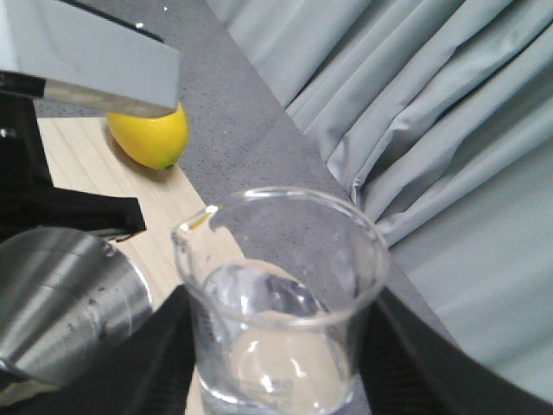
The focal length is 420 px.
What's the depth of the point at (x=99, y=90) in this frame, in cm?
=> 12.0 cm
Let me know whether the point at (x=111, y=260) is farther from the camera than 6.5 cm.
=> yes
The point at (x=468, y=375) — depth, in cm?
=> 7.1 cm
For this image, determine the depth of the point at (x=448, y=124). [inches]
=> 22.6 in
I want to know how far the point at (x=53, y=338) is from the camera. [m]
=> 0.116 m
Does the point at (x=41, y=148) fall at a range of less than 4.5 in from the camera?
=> no
